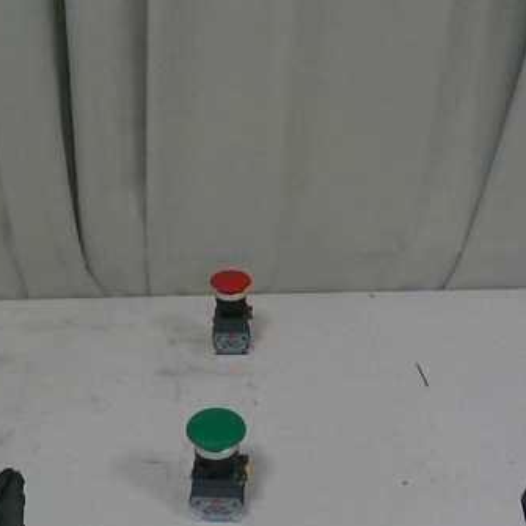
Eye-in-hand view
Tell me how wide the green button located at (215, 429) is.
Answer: Roughly 0.037 m.
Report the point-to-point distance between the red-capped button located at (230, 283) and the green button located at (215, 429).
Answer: Roughly 0.209 m.
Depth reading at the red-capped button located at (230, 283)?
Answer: Roughly 0.574 m.
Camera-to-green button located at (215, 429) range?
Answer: Roughly 0.394 m.
